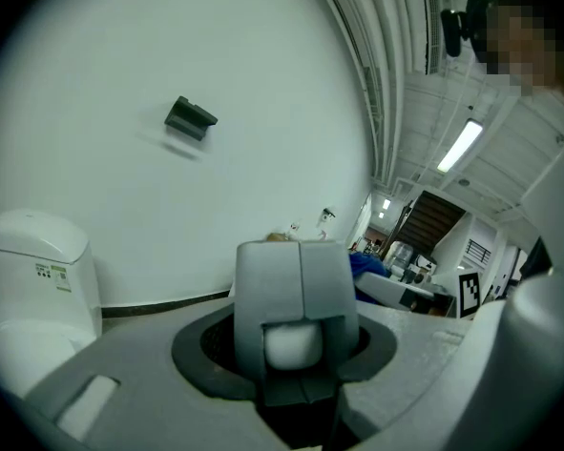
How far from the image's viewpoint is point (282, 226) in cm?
128.7

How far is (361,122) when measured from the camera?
1599 mm

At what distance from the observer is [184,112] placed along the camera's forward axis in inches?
14.91

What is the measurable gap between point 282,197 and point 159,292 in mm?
1045

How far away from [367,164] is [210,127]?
3008mm

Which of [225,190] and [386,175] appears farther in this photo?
[386,175]

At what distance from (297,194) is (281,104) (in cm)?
70.6

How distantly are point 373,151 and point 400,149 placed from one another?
536 millimetres

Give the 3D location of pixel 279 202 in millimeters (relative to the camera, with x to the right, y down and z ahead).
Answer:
(-23, -178, 1104)

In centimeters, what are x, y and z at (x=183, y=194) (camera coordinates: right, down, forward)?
(-44.7, -13.8, 57.8)

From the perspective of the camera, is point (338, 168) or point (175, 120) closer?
point (175, 120)

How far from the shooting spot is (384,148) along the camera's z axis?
1960 millimetres

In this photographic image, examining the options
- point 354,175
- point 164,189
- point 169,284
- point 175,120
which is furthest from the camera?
point 354,175

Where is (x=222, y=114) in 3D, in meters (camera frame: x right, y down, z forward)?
(-0.272, -0.505, 0.534)

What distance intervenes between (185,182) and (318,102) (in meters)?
1.111

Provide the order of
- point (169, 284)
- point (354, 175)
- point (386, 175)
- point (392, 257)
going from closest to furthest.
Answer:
point (169, 284) → point (354, 175) → point (386, 175) → point (392, 257)

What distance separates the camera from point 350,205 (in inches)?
107.94

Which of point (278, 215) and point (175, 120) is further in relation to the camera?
point (278, 215)

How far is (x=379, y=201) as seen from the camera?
4229 millimetres

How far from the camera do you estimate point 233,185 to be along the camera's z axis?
0.753 meters

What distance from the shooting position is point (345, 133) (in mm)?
1410

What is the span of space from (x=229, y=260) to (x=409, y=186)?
402.5 centimetres

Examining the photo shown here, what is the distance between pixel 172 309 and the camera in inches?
28.88
